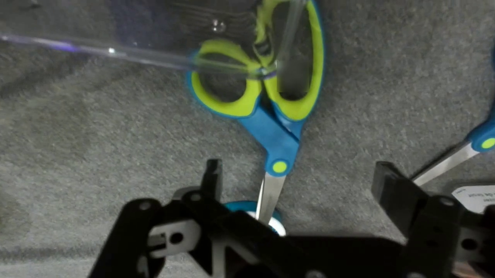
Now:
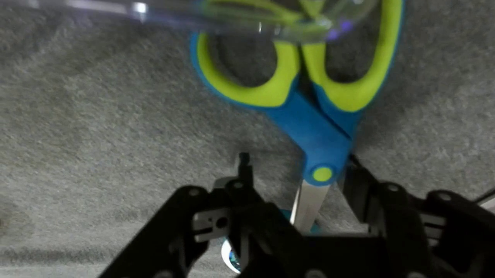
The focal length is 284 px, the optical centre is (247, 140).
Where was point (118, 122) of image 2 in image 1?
[123, 128]
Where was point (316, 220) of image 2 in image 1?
[277, 208]
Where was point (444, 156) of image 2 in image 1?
[367, 155]
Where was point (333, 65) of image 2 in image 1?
[285, 88]
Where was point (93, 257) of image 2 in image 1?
[83, 252]
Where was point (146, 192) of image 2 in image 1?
[139, 188]
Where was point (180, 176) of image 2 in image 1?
[169, 173]
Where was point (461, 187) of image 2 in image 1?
hidden
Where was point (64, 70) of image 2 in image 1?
[86, 87]
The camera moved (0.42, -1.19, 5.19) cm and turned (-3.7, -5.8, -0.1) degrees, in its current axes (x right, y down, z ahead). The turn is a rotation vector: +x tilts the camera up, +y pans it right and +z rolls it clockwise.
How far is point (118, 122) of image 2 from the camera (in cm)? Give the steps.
Match in image 1: (123, 128)
Lens distortion: small
Corrected for the turn = (123, 128) rotated by (3.7, 5.8, 0.1) degrees = (155, 110)
Parallax in x = 155 - 118 = 37 px
Pixels from centre = 155 - 247 = -92 px
Depth = (focal length * move right - pixels from centre * move ahead) / parallax = (284 * 0.42 - (-92) * 5.19) / 37 = (119.28 - (-477.48)) / 37 = 596.76 / 37 = 16.1 cm
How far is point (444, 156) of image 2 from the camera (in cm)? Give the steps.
Match in image 1: (367, 155)
Lens distortion: small
Corrected for the turn = (367, 155) rotated by (3.7, 5.8, 0.1) degrees = (402, 137)
Parallax in x = 402 - 444 = -42 px
Pixels from centre = 402 - 247 = 155 px
Depth = (focal length * move right - pixels from centre * move ahead) / parallax = (284 * 0.42 - 155 * 5.19) / (-42) = (119.28 - 804.45) / (-42) = -685.17 / (-42) = 16.3 cm
